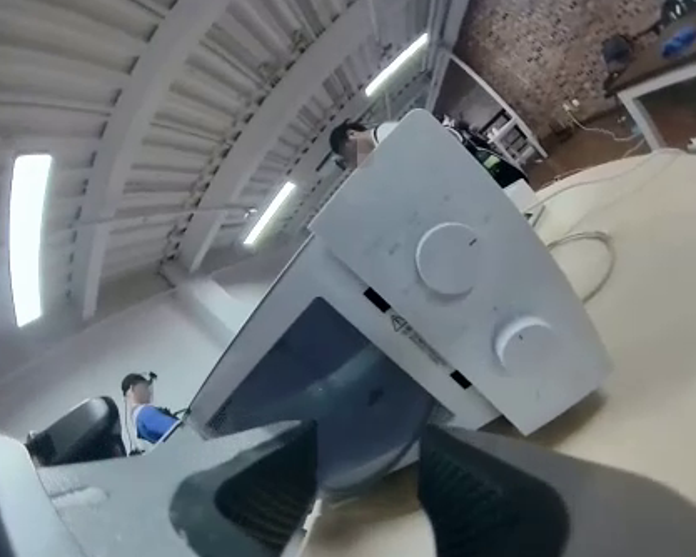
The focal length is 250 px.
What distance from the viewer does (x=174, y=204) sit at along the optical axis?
7.905ft

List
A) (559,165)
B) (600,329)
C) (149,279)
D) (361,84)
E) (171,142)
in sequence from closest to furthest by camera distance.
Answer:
(600,329), (171,142), (559,165), (149,279), (361,84)

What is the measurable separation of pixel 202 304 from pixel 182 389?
106.6 centimetres

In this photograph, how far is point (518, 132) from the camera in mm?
3115

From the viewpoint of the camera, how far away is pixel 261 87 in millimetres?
2133

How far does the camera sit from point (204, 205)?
2771 millimetres

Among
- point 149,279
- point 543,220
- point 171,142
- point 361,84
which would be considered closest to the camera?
point 543,220

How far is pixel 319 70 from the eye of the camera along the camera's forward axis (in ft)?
7.012

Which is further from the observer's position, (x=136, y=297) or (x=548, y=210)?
(x=136, y=297)

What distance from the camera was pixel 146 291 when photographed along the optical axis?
8.461ft

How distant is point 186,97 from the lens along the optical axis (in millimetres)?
1599

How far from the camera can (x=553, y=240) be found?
0.336 m

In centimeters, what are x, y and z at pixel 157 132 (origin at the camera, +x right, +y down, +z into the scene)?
(-150.7, -117.6, 162.8)

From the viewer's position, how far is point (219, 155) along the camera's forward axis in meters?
2.478

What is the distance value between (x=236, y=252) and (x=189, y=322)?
1.736 metres

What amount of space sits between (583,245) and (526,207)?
0.201 meters

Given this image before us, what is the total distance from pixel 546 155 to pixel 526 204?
348.8 centimetres

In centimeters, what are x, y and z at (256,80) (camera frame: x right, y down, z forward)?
(-87.6, -186.0, 201.4)

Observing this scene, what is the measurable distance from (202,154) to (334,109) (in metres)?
2.206

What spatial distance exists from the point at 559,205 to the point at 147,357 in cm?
320.1

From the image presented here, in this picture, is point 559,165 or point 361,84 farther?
point 361,84

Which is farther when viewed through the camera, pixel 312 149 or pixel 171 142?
pixel 312 149

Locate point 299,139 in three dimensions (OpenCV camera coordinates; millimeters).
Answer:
(-728, -2060, 3507)
